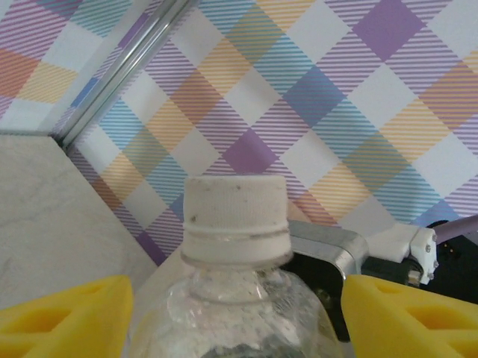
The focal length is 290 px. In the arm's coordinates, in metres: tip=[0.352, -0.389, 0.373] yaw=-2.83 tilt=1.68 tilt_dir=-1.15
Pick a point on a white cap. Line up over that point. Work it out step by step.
White cap: at (235, 205)
Spot straight below the gripper: (237, 290)
Gap right in the picture ≈ -0.020 m
Gap up in the picture ≈ 0.004 m
Picture right, in the arm's axes = (cos(yaw), sin(yaw)) = (cos(-2.83), sin(-2.83)) = (-0.952, -0.307)
Picture up, in the arm's axes = (-sin(yaw), cos(yaw)) = (0.307, -0.952)
Move = gap right * picture right + gap up * picture up = -0.020 * (-0.952, -0.307) + 0.004 * (0.307, -0.952) = (0.020, 0.002) m
Target = tip + move = (0.352, -0.389) + (0.020, 0.002) = (0.372, -0.387) m
Distance to move = sqrt(0.020^2 + 0.002^2) = 0.02010 m
Lined up before moving (within 0.02 m)? 0.02010 >= 0.02, so no
